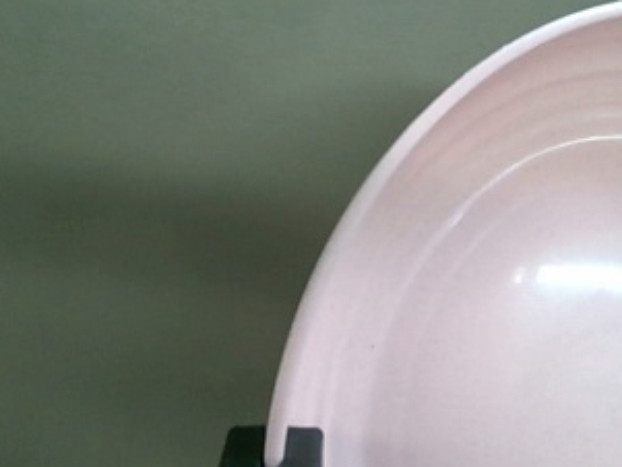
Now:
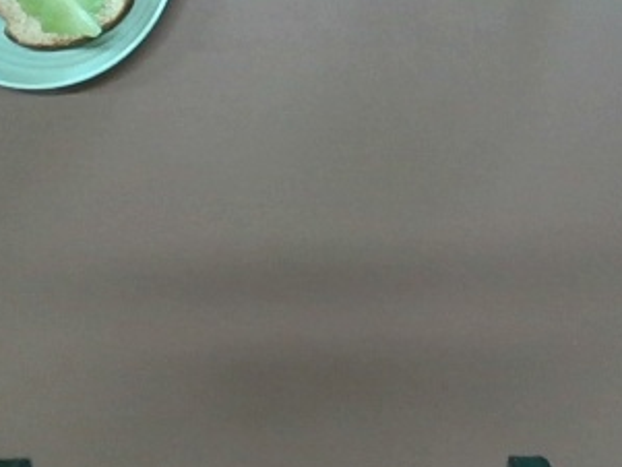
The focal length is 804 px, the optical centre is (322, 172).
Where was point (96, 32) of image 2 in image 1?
out of view
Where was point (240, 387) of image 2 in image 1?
out of view
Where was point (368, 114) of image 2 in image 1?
out of view
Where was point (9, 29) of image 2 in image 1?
out of view
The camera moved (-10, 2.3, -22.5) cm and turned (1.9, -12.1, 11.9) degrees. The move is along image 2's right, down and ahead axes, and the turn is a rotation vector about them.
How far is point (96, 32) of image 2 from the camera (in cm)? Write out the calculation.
Match in image 1: out of view, so can't triangulate
Depth by eye ≈ 52.6 cm
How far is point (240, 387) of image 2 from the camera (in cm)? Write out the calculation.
Match in image 1: out of view, so can't triangulate
Depth by eye ≈ 56.8 cm
